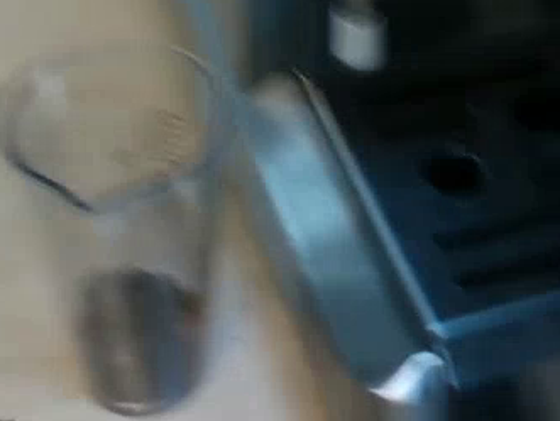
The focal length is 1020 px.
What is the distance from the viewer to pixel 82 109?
0.264m

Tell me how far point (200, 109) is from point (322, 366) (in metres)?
0.137

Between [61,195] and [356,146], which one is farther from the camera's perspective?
[356,146]

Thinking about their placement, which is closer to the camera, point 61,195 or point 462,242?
point 61,195

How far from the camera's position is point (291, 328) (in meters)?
0.334

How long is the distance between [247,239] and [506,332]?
11.8 centimetres

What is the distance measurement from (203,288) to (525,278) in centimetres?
8.9

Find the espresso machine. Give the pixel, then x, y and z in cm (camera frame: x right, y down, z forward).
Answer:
(439, 337), at (4.2, 3.3, 26.5)

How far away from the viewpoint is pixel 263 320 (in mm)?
336

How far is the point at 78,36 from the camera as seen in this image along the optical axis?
1.412 feet

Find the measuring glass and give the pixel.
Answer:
[120, 225]

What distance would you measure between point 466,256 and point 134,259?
0.307 feet

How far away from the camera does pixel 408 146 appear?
31.3cm

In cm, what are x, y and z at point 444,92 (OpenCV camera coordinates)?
(5.3, -3.8, 33.0)

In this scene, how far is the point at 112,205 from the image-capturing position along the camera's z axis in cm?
22.7

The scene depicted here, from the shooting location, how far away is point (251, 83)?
0.333 metres

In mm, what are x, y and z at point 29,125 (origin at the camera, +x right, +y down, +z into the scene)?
(-60, -20, 253)

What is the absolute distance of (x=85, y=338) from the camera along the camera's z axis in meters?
0.285

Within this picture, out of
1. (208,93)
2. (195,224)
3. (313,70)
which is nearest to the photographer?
(195,224)
